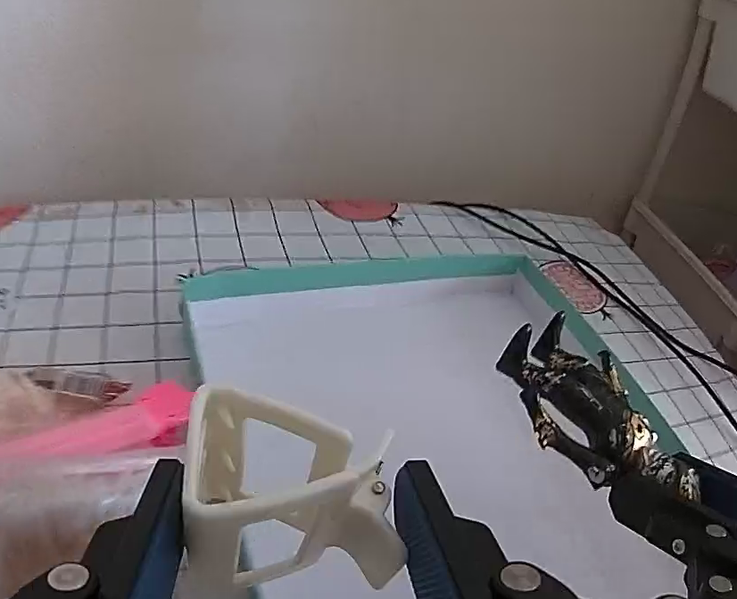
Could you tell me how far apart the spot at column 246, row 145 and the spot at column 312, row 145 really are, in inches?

roughly 2.2 inches

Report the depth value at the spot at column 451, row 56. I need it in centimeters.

roughly 44.1 centimeters

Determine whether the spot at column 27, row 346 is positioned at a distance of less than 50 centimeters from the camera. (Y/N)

Y

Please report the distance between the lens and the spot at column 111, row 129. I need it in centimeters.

roughly 39.0 centimeters

